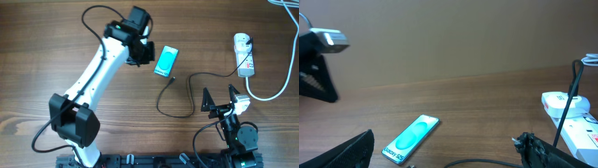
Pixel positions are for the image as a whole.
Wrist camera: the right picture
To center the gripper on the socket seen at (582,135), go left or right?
Right.

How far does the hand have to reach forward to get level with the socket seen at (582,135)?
12.4 centimetres.

